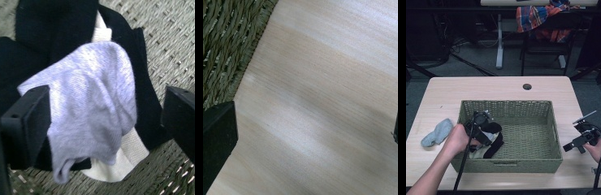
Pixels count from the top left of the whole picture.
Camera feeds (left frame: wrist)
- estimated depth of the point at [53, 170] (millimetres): 136
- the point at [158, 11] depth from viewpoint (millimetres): 174
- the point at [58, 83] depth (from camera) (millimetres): 127
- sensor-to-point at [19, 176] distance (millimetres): 161
